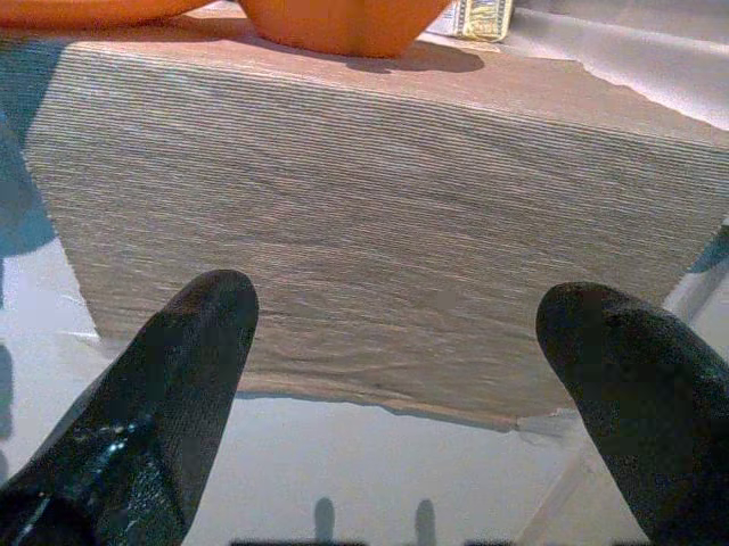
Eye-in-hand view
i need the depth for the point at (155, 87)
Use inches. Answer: about 7.3 inches
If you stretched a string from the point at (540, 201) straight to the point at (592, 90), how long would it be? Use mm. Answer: about 101 millimeters
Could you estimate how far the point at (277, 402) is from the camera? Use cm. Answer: about 30.9 centimeters
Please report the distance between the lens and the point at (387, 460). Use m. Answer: about 0.338 meters
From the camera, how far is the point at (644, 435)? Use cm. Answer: about 7.2 centimeters
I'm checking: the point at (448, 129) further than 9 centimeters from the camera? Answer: yes
